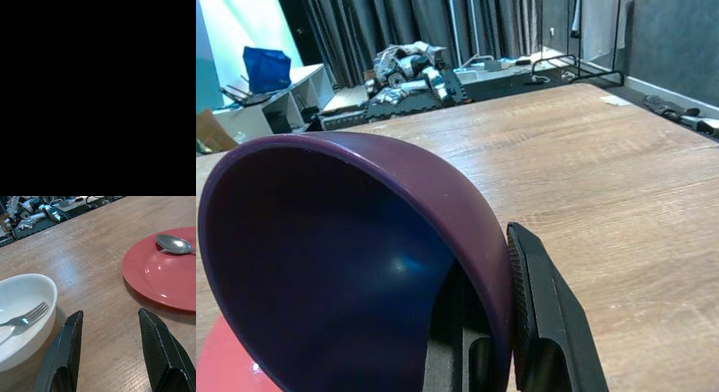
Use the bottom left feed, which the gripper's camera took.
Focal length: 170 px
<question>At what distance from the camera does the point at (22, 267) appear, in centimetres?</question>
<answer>40.7 centimetres</answer>
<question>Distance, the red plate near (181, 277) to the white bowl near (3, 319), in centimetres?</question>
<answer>26.6 centimetres</answer>
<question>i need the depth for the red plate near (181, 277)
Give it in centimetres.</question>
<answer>23.4 centimetres</answer>
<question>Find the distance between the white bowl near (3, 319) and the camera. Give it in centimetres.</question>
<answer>24.7 centimetres</answer>
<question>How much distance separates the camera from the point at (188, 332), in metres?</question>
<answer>0.176 metres</answer>
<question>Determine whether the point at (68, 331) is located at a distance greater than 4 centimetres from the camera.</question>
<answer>yes</answer>
